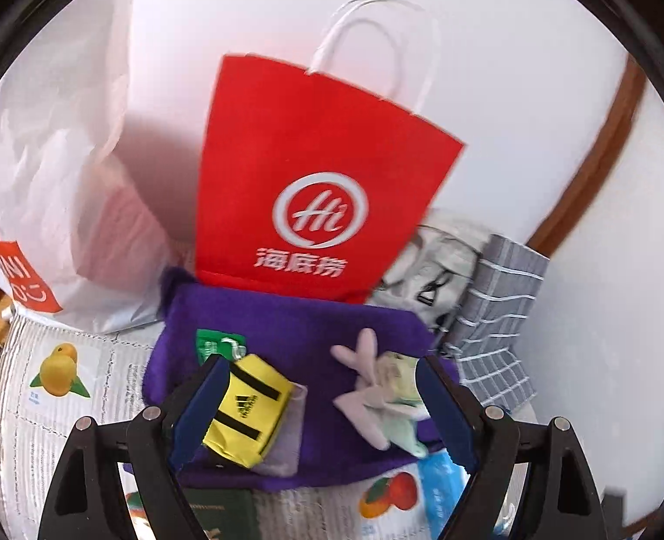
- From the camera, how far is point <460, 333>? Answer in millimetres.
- From the lens, point <460, 333> is about 339 millimeters away.
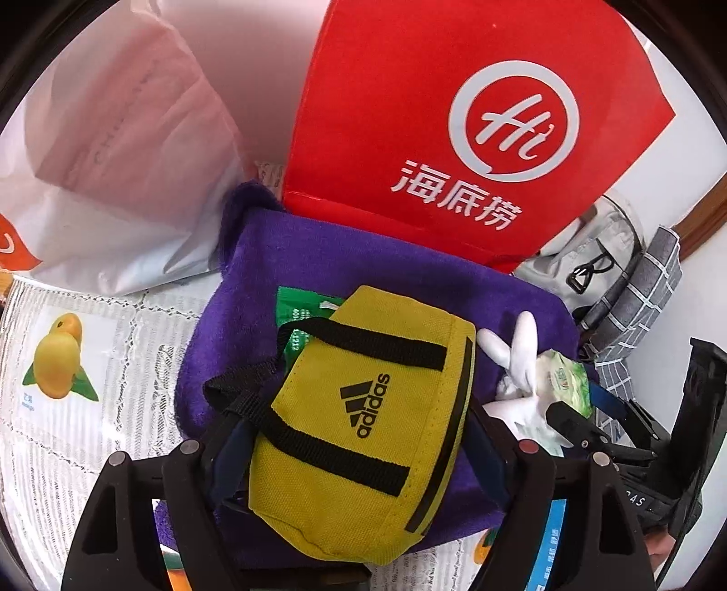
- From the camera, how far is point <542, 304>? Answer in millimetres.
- From the lens, point <542, 304> is about 251 millimeters away.
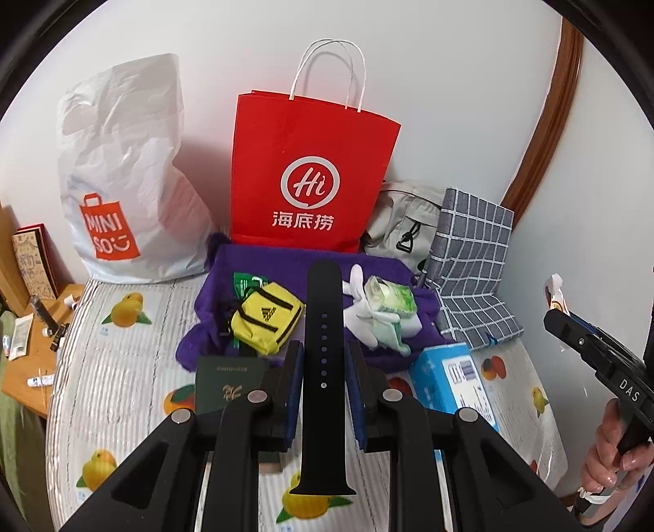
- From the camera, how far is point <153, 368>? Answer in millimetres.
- From the lens, point <153, 368> is about 252 millimeters away.
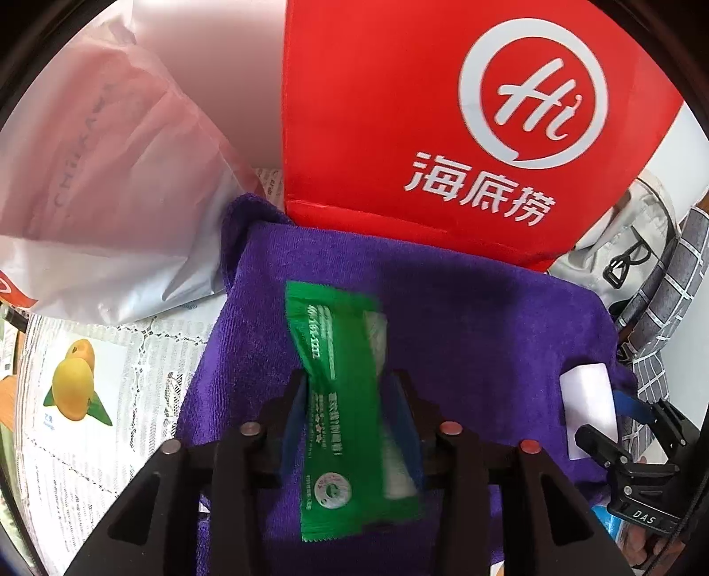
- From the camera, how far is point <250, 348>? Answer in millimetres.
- From the lens, point <250, 348> is about 133 millimeters away.
